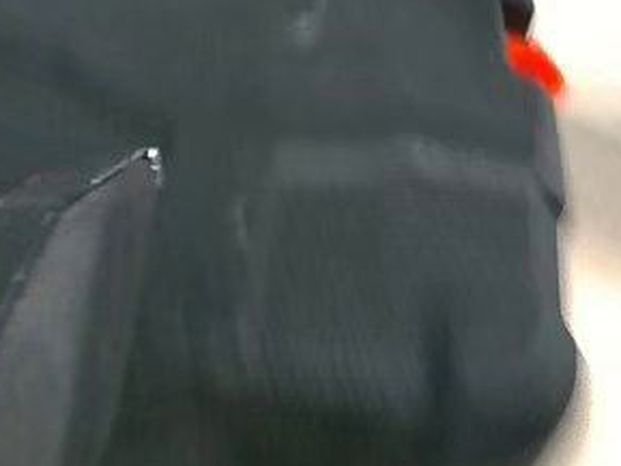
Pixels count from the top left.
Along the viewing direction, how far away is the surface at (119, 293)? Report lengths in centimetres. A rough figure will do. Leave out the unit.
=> 9
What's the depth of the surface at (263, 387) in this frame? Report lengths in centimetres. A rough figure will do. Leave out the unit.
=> 13
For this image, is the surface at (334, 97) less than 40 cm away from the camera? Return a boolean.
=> True
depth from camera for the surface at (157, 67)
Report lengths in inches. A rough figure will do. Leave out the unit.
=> 6
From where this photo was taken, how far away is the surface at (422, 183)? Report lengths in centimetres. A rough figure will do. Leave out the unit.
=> 16
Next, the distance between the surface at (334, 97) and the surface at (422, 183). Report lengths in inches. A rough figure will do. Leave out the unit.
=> 1
